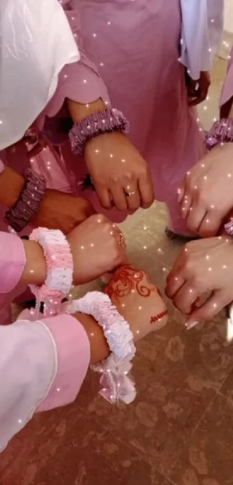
Prompt: The pink bracelet at (115, 344): how long? In centimeters, please.
Response: 14.7 cm

Prompt: The pink bracelet at (115, 344) — depth? In centimeters, please.
Response: 104.8 cm

Prompt: In the actual world, the purple frilly bracelet at (26, 201) is how far from the pink bracelet at (115, 344)? In centimeters, please.
Response: 24.8 cm

Prompt: what depth is the purple frilly bracelet at (26, 201) at
In centimeters, please.
Response: 116.3 cm

